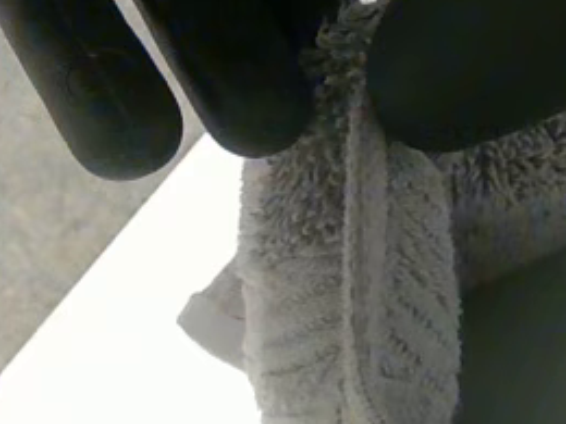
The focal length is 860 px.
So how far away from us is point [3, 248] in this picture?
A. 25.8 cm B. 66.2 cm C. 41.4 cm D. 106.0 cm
B.

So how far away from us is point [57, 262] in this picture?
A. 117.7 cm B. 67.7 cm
B.

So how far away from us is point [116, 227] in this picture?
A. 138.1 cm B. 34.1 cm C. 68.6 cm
C.

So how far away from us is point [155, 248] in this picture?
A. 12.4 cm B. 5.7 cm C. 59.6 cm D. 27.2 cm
C.

